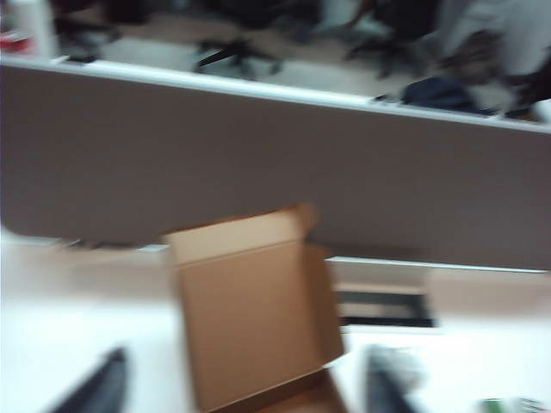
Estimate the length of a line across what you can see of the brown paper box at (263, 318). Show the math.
Actual size ≈ 20.5 cm
Endpoints: (186, 333), (335, 305)
Size in the image = √((335 − 186)² + (333 − 305)²) = 152 px
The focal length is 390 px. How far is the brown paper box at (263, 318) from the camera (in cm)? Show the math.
Depth = focal length × actual size / size in the image = 390 × 20.5 / 152 = 52.6 cm
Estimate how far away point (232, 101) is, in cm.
52.2
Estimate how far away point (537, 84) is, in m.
2.539
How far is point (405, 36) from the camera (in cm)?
316.5
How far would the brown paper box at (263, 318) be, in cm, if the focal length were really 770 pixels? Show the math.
Depth = focal length × actual size / size in the image = 770 × 20.5 / 152 = 103.8 cm
